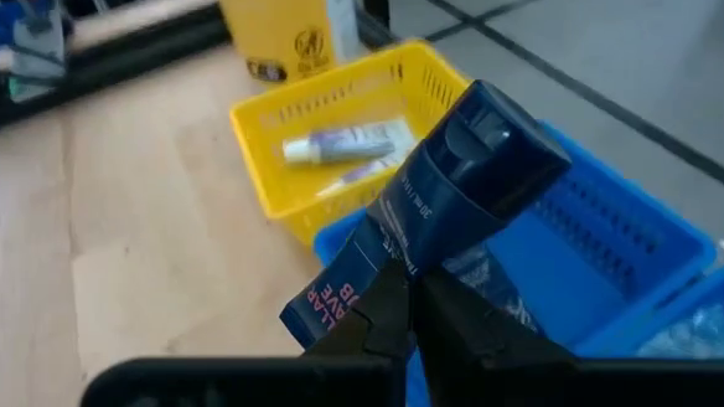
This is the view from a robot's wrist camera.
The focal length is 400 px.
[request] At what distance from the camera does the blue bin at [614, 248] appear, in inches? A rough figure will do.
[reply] 8 in
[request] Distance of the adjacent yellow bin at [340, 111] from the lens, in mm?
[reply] 311 mm
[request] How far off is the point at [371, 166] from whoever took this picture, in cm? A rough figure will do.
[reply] 29 cm
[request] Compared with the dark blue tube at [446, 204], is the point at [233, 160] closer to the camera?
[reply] no
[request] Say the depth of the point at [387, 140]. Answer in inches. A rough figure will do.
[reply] 12 in
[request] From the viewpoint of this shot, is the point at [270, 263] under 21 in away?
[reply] yes
